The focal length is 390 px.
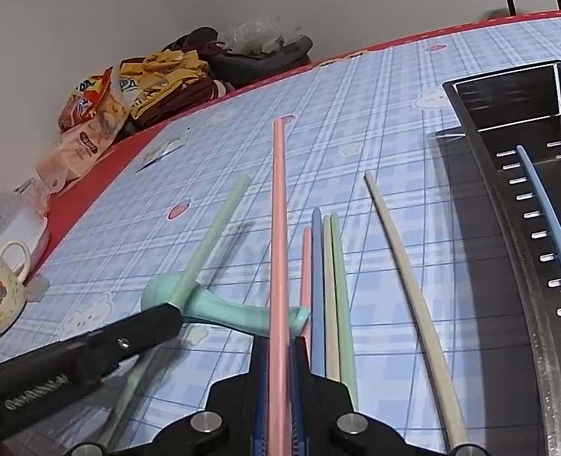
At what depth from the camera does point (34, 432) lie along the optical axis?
8.09 inches

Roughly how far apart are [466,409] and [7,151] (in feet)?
3.086

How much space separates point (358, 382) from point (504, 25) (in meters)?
0.520

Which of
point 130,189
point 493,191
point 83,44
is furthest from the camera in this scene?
point 83,44

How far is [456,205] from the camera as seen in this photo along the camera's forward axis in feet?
0.677

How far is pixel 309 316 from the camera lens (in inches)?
7.43

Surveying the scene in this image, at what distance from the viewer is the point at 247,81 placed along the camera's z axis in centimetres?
104.8

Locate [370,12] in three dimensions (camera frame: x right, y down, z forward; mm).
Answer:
(294, -711, 1109)

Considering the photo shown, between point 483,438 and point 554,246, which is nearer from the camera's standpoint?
point 483,438

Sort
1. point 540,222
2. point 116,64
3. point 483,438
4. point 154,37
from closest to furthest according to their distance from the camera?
point 483,438
point 540,222
point 116,64
point 154,37

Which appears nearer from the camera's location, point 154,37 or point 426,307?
point 426,307

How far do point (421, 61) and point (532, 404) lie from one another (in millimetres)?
407

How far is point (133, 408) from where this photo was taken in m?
0.192

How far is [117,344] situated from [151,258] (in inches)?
6.76

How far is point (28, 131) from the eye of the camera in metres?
0.761

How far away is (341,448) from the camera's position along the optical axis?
72mm

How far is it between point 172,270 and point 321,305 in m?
0.141

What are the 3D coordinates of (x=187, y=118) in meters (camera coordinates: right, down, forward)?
(-0.170, -0.202, 0.679)

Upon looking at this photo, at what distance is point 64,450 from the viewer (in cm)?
18.4

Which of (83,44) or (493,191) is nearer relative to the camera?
(493,191)

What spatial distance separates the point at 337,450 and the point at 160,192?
0.403 m

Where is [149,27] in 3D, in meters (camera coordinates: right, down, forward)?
(-0.449, -0.698, 1.160)

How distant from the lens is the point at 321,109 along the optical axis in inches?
16.19
